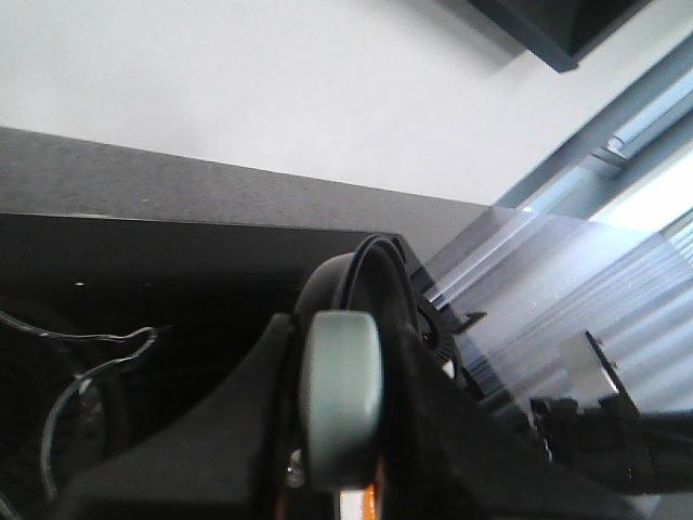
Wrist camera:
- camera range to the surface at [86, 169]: 50.6 centimeters
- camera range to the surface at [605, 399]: 37.8 centimeters
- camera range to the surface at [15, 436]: 26.5 centimeters
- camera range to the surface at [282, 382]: 9.2 centimeters
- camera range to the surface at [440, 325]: 64.5 centimeters
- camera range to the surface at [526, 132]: 96.7 centimeters
